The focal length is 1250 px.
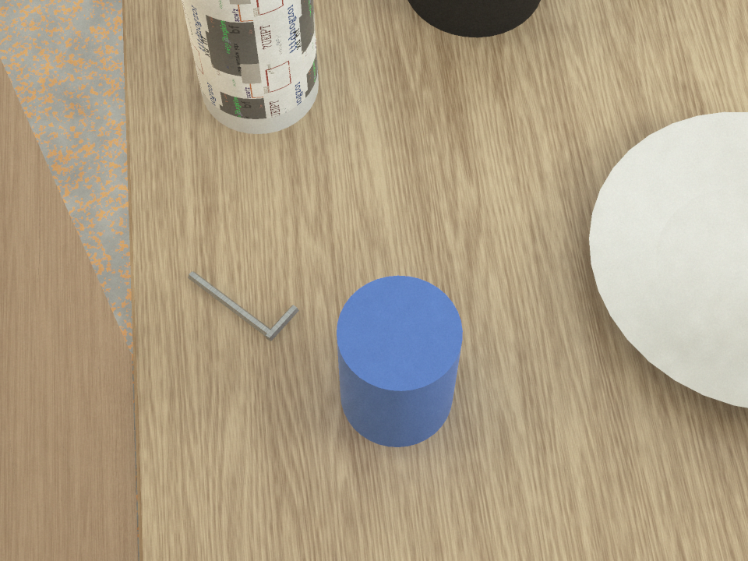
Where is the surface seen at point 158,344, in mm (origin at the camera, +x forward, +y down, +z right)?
(640, 33, -110)

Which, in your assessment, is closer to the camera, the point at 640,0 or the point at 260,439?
the point at 260,439

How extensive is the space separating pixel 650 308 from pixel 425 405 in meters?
0.14

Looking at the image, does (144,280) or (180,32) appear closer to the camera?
(144,280)

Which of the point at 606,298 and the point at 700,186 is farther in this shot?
the point at 700,186

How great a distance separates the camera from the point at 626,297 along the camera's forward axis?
24.99 inches

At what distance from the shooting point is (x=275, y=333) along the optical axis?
63.9cm

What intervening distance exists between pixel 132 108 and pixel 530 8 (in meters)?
0.23

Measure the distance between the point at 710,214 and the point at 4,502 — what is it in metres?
0.48

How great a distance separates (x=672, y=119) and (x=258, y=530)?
0.32 metres

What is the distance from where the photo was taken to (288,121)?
2.278 feet

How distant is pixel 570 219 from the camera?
0.67 metres

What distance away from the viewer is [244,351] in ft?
2.09

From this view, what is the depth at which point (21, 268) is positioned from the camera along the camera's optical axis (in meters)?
0.93

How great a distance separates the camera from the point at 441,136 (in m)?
0.70

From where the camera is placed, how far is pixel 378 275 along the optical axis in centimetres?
65.7

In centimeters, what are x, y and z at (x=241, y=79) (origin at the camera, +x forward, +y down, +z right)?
(65.1, -10.5, -6.9)
